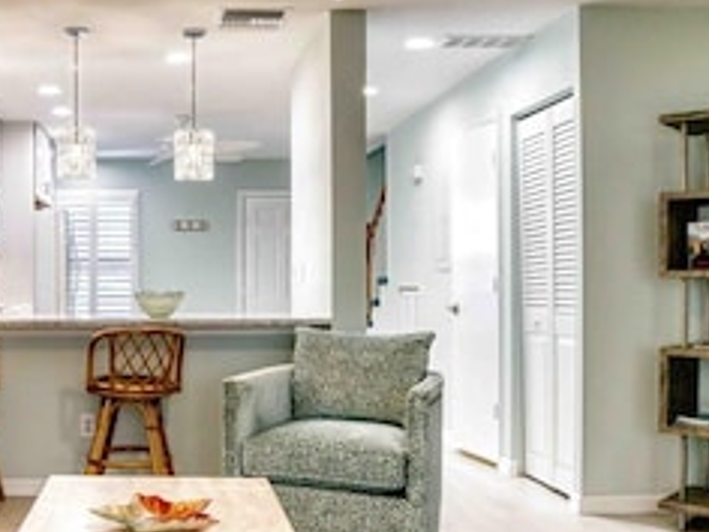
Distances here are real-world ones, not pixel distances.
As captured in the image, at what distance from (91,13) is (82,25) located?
25 cm

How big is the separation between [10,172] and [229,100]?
221cm

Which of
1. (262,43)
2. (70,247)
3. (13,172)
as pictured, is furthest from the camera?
(70,247)

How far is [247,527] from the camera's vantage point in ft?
7.83

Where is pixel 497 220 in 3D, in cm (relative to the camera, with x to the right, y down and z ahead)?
(87, -30, 611)

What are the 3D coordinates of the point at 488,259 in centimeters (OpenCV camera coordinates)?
(83, -5, 625)

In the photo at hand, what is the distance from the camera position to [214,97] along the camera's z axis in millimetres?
6898

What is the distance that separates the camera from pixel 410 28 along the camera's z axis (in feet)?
16.9

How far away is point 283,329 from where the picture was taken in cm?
468

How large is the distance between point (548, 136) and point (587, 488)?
1.97m

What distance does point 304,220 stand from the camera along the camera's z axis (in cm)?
564

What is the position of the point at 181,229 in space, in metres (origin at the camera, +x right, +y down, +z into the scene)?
(-2.00, -0.42, 9.96)

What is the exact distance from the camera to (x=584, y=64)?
16.1 feet

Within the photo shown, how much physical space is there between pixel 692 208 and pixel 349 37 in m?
1.93

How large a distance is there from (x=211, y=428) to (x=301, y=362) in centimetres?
77

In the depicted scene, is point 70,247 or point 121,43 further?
point 70,247

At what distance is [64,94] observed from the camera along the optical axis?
6.54 metres

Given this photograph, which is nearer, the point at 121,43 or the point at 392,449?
the point at 392,449

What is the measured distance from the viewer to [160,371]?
4.44 meters

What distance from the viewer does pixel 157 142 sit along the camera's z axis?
8833mm

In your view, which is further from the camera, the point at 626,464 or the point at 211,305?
the point at 211,305

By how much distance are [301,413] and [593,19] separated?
2.54 metres

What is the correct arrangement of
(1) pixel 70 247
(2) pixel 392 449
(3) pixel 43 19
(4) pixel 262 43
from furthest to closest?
1. (1) pixel 70 247
2. (4) pixel 262 43
3. (3) pixel 43 19
4. (2) pixel 392 449
